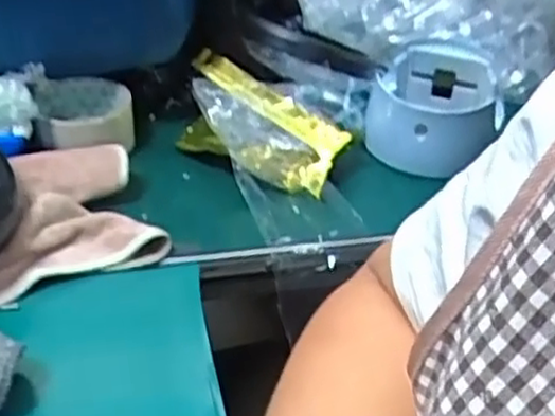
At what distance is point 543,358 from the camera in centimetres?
25.5

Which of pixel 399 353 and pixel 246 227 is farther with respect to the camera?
pixel 246 227

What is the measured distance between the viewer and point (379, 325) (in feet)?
1.308

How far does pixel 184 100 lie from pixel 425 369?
0.462 metres

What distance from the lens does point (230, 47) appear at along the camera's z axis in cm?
67.5

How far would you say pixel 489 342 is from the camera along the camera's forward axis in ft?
0.865

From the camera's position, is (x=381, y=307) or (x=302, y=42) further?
(x=302, y=42)

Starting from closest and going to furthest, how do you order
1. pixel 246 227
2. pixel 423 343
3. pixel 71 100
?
pixel 423 343 → pixel 246 227 → pixel 71 100

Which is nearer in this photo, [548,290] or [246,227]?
[548,290]

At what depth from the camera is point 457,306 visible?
28.9 cm

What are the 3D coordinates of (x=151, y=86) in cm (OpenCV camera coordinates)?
(-11.1, -10.8, 71.5)

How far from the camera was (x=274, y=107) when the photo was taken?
2.127 feet

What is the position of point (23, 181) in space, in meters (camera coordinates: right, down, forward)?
(-0.179, -0.019, 0.565)

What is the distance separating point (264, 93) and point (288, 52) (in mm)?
39

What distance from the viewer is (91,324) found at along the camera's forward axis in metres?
0.555

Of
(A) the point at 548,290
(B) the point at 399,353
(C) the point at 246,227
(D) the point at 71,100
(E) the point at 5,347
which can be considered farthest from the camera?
(D) the point at 71,100

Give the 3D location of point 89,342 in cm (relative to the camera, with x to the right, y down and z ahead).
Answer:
(-13.3, 9.5, 56.1)

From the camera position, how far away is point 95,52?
3.036 feet

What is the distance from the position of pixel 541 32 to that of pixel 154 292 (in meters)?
0.440

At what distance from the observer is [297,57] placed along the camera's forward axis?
0.662 m

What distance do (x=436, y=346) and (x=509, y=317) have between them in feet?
0.154

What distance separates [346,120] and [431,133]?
0.073 metres
